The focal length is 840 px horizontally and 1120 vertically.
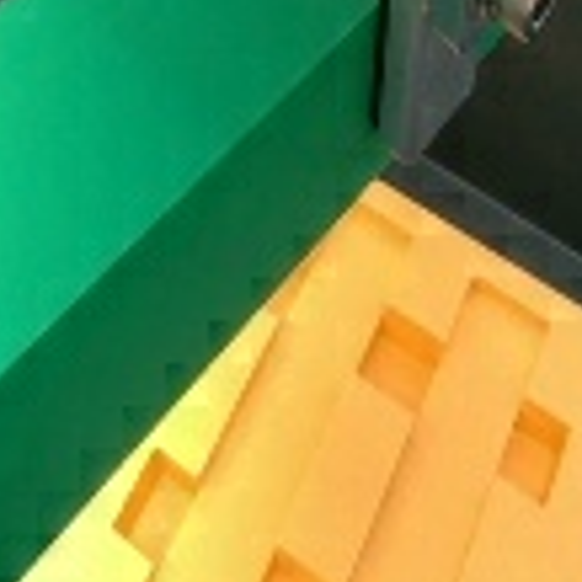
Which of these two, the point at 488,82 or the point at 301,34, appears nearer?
the point at 301,34

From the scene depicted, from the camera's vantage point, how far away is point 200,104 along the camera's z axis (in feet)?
0.346

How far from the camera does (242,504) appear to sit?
380 millimetres

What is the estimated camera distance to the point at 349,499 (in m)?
0.371

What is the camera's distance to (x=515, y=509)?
0.370 metres

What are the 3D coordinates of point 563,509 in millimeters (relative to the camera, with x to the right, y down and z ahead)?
(118, 71, 370)

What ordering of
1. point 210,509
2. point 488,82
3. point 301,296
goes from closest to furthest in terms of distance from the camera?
point 210,509
point 301,296
point 488,82

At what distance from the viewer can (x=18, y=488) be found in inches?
4.03

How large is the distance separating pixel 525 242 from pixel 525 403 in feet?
0.365

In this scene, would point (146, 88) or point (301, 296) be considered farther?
point (301, 296)

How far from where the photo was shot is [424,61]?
4.59 inches

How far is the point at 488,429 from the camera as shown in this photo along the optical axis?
0.395 meters

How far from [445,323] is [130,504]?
0.160m

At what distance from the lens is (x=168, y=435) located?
0.381m

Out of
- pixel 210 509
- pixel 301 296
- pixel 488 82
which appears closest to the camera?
pixel 210 509

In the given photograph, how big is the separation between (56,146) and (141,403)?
0.101 ft

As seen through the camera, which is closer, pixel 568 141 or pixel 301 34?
pixel 301 34

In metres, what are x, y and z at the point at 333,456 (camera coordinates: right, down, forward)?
(0.019, 0.055, 0.378)

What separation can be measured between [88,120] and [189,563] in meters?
0.287

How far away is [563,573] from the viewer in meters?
0.360

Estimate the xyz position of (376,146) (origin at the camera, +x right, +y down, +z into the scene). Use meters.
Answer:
(0.014, -0.018, 0.136)

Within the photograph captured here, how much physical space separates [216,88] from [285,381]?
0.986 feet

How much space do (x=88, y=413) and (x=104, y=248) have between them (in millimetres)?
20
